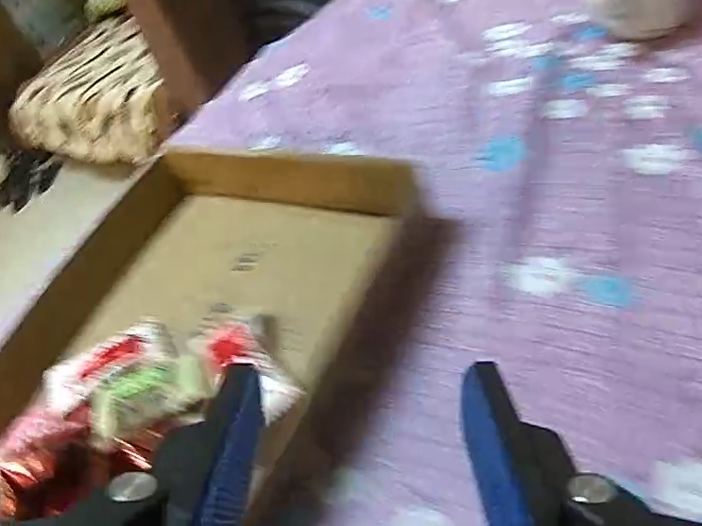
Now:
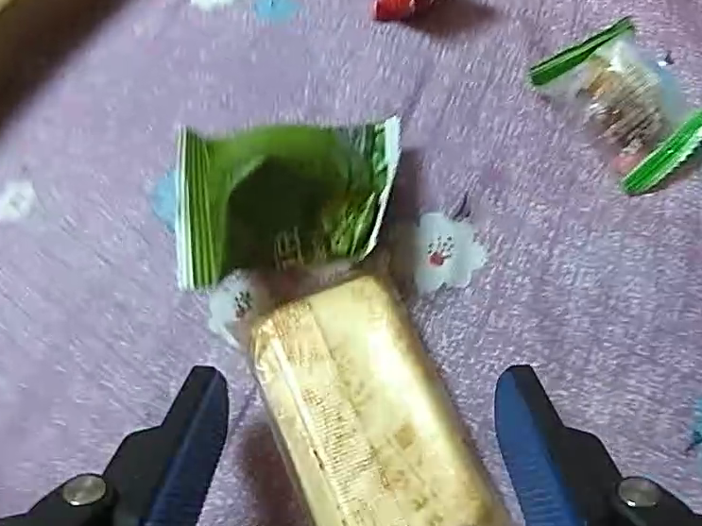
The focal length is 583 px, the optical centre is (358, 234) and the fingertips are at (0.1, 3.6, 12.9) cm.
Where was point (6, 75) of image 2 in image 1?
[335, 387]
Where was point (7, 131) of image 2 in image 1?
[366, 451]
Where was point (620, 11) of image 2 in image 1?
out of view
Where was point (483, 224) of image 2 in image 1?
out of view
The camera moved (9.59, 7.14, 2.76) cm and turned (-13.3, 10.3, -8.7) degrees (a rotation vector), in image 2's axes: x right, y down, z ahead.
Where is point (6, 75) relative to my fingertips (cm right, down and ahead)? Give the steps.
In image 1: (335, 387)
Lens distortion: too large to triangulate
Depth by eye ≈ 21.0 cm
Right of the camera ≈ -15.1 cm
Down from the camera ≈ -6.8 cm
Offset = (right, down, depth) − fingertips = (-15.1, -6.8, 21.0) − (0.1, 3.6, 12.9) = (-15.2, -10.4, 8.1) cm
Between the fingers? no
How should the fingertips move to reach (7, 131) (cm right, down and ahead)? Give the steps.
In image 1: (366, 451)
Lens distortion: too large to triangulate
Depth by eye ≈ 20.1 cm
Right of the camera ≈ -14.1 cm
Down from the camera ≈ -4.1 cm
Offset = (right, down, depth) − fingertips = (-14.1, -4.1, 20.1) − (0.1, 3.6, 12.9) = (-14.2, -7.7, 7.2) cm
Between the fingers? no
